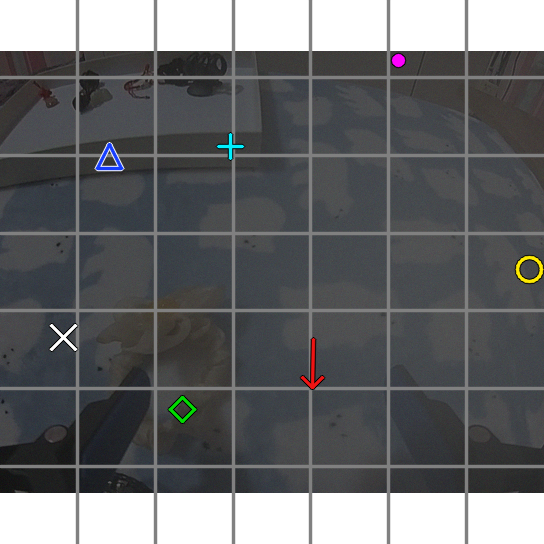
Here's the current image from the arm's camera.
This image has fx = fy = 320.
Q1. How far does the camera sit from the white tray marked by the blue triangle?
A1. About 21.7cm.

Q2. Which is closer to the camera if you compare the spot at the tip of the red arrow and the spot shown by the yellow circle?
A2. The spot at the tip of the red arrow.

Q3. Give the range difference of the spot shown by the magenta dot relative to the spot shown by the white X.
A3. About 71.8cm.

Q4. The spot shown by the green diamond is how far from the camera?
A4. About 12.9cm.

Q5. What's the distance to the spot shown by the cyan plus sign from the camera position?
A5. About 22.5cm.

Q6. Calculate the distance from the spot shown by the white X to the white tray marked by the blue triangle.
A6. About 14.4cm.

